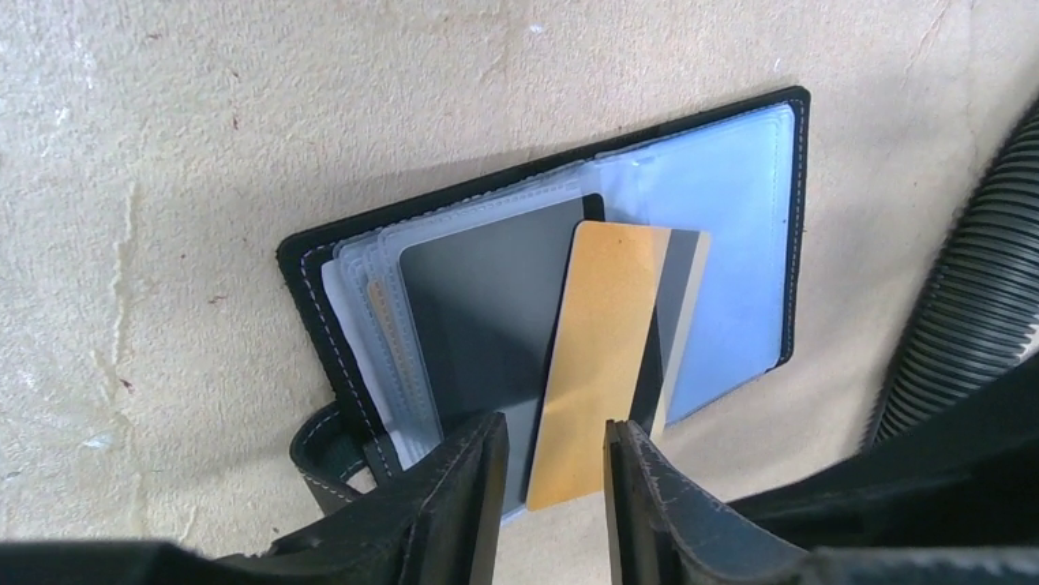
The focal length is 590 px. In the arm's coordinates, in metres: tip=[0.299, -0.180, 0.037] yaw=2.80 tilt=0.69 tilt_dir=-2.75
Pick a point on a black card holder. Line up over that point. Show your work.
Black card holder: at (341, 442)
Going straight down, the gripper lands at: (527, 400)
Offset right in the picture ≈ -0.048 m
Offset up in the picture ≈ -0.003 m
Picture right, in the arm's axes = (cos(yaw), sin(yaw)) = (cos(2.80), sin(2.80)) = (-0.942, 0.335)
Picture up, in the arm's axes = (-sin(yaw), cos(yaw)) = (-0.335, -0.942)
Move = offset right · picture right + offset up · picture up = -0.048 · (-0.942, 0.335) + (-0.003) · (-0.335, -0.942) = (0.046, -0.013) m
Goal = tip + move = (0.299, -0.180) + (0.046, -0.013) = (0.345, -0.193) m
Length of the move = √(0.046² + (-0.013)²) = 0.048 m
Already lined up (within 0.02 m)? 0.048 ≥ 0.02, so no
